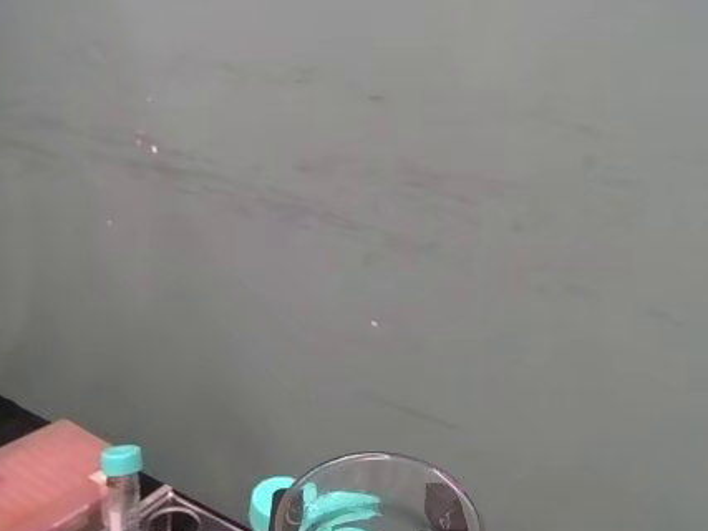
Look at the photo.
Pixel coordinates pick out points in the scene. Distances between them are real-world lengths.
[request] The spot at pixel 218,138 to the spot at pixel 276,418, how far?
[reply] 35.7 centimeters.
[request] please estimate depth for the spot at pixel 407,435
[reply] 74.0 centimeters.
[request] The spot at pixel 383,163 or the spot at pixel 276,418: which one is farther away from the camera?
[reply] The spot at pixel 276,418.
[request] Looking at this photo, is the spot at pixel 448,248 farther from the camera than the spot at pixel 218,138? Return a boolean.
[reply] False
[request] In this picture, how far from the camera is the spot at pixel 564,118?
[reply] 58.2 centimeters.
[request] Distance between the spot at pixel 407,435 and the spot at pixel 349,417 please
[reply] 7.4 centimeters.
